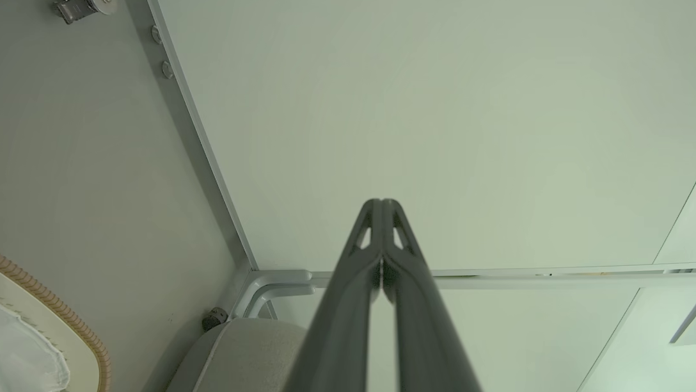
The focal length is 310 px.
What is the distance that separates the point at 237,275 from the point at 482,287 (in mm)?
779

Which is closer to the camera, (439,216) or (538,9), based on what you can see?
(538,9)

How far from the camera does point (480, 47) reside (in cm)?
58.5

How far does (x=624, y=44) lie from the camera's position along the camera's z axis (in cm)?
53.5

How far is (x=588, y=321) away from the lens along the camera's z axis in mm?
899

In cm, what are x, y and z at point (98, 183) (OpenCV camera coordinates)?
(-44.9, -2.2, 58.3)

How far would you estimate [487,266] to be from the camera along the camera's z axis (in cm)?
87.0

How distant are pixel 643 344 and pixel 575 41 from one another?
42.02 inches

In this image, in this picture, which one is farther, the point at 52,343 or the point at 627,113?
the point at 627,113

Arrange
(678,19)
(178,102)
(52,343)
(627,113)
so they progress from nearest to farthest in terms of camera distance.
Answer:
(52,343) → (678,19) → (627,113) → (178,102)

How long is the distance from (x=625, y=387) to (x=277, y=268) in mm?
1440

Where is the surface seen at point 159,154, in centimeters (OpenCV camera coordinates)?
(-42.7, -9.5, 74.0)

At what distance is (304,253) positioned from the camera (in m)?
0.94

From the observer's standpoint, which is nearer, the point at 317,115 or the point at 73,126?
the point at 73,126

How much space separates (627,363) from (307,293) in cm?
119.4

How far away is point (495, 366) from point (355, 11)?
1232 mm

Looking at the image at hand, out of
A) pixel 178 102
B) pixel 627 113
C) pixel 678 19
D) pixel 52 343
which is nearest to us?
pixel 52 343

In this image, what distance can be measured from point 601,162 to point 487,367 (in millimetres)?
850

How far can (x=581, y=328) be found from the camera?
3.025 ft

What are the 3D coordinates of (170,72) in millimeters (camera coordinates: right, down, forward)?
(-406, -284, 753)

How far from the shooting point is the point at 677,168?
0.63 meters

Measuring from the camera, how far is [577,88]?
0.59m

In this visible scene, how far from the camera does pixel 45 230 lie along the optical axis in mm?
486
